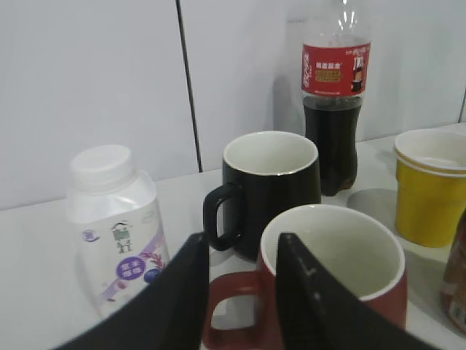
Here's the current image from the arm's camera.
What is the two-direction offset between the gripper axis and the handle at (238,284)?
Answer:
0.0 inches left, 2.4 inches down.
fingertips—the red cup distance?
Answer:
About 4.9 inches.
